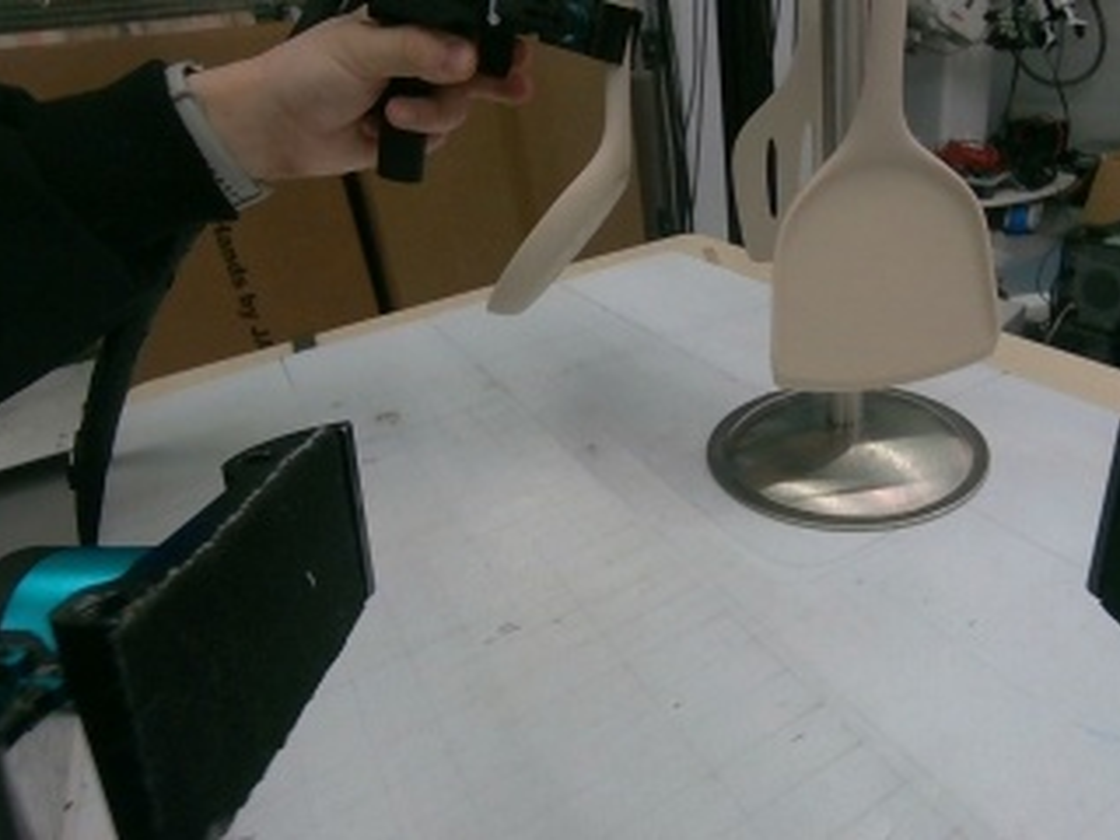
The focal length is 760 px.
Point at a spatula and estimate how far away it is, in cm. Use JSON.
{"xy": [880, 271], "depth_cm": 31.6}
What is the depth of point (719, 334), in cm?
57.7
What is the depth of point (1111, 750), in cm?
24.3
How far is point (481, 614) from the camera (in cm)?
33.2
